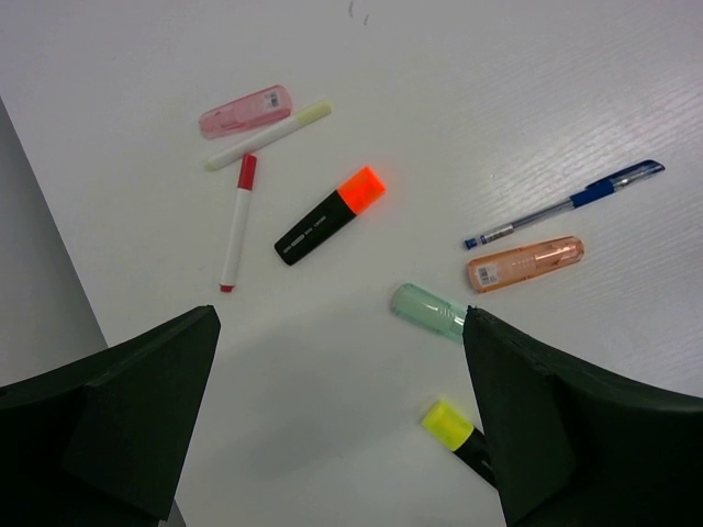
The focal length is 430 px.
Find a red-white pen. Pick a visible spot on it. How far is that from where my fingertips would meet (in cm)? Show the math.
Where the fingertips would meet: at (336, 317), depth ≈ 14.9 cm
Red-white pen: at (247, 170), depth ≈ 37.1 cm
Ahead = object depth - fingertip depth = 37.1 - 14.9 = 22.2 cm
Right of the fingertips ≈ -8.6 cm
Down from the fingertips ≈ -9.9 cm
Total distance = sqrt(ahead^2 + right^2 + down^2) = sqrt(22.2^2 + (-8.6)^2 + (-9.9)^2) = 25.8 cm
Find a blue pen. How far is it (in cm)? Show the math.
Position in the image: (616, 181)
Opposite edges: (466, 247), (658, 163)
Span in pixels = sqrt((658 - 466)^2 + (247 - 163)^2) = 210 px
Real span ≈ 14.8 cm
Distance from the camera = focal length * real span / span in pixels = 430 * 14.8 / 210 = 30.3 cm
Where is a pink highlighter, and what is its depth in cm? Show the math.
Position in the image: (269, 104)
Opposite edges: (240, 99), (250, 128)
Span in pixels = sqrt((250 - 240)^2 + (128 - 99)^2) = 31 px
Real span ≈ 2.6 cm
Distance from the camera = focal length * real span / span in pixels = 430 * 2.6 / 31 = 36.1 cm
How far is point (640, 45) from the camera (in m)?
0.311
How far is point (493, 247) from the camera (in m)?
0.336
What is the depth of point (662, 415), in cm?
5.3
